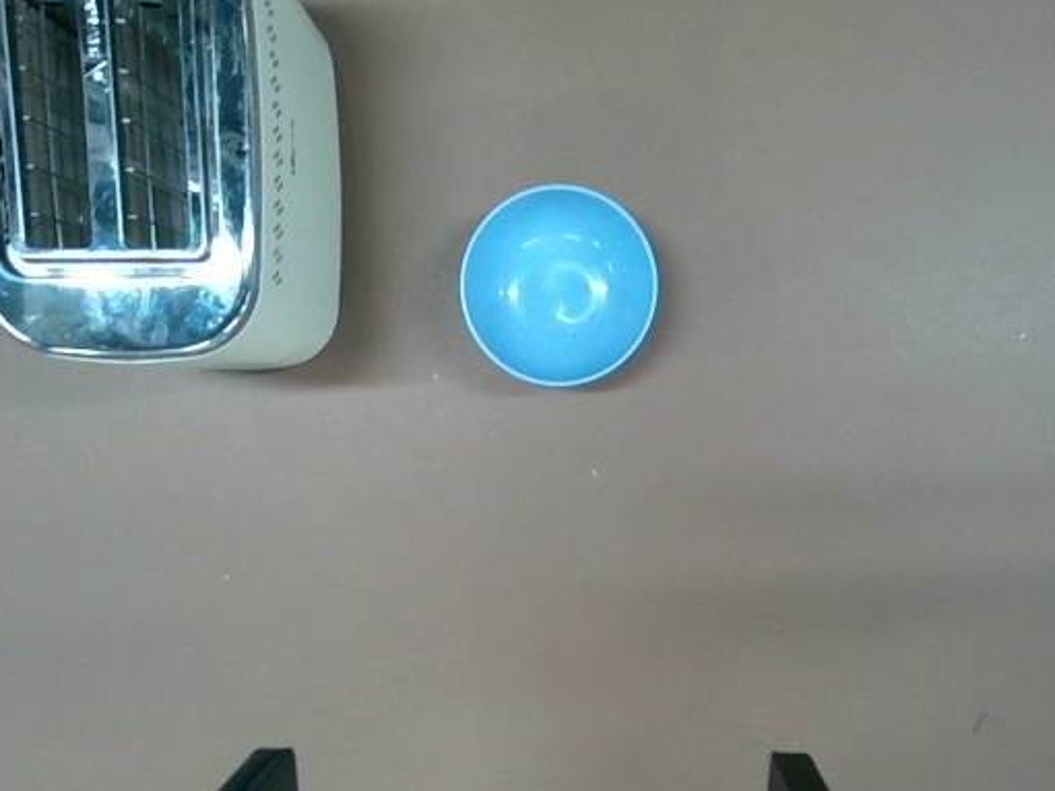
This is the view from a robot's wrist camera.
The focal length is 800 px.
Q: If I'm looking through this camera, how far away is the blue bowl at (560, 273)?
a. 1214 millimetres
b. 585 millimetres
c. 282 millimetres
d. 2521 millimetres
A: b. 585 millimetres
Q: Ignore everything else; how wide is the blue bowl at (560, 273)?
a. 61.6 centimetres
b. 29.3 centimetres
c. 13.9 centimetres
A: c. 13.9 centimetres
